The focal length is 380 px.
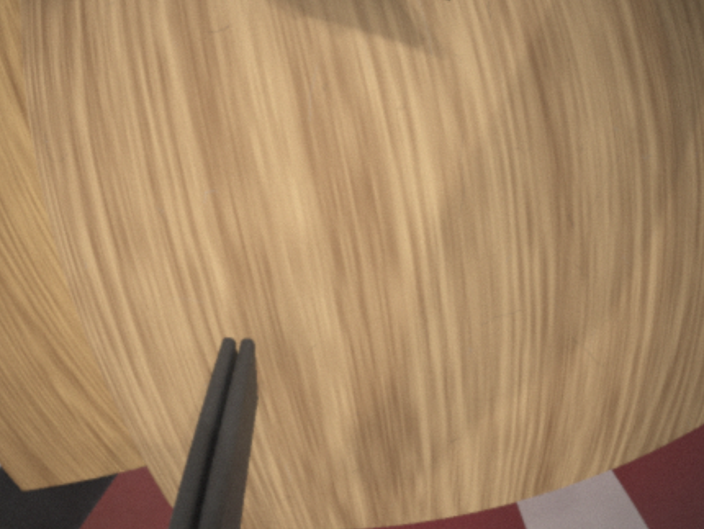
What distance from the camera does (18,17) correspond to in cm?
7.7

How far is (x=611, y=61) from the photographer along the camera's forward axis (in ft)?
0.277

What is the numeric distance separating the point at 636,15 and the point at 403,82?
0.084 m

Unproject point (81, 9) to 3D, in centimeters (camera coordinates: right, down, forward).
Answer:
(-8.2, -7.9, 7.9)

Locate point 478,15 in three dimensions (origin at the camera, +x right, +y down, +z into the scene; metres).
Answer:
(0.035, -0.064, 0.083)

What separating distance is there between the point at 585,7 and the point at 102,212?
0.157 metres

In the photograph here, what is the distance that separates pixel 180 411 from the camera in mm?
117

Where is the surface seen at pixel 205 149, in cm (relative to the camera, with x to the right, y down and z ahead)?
(-3.8, -3.0, 9.3)

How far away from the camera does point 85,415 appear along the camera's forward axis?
12.1 cm

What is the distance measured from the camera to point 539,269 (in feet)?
0.334

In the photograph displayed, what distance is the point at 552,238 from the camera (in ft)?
0.325

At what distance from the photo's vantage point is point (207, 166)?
0.309 ft

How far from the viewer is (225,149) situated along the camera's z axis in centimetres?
9.3

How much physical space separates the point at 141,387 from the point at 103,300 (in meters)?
0.033

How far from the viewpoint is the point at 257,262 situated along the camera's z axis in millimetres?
101

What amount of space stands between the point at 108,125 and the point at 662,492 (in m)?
2.159
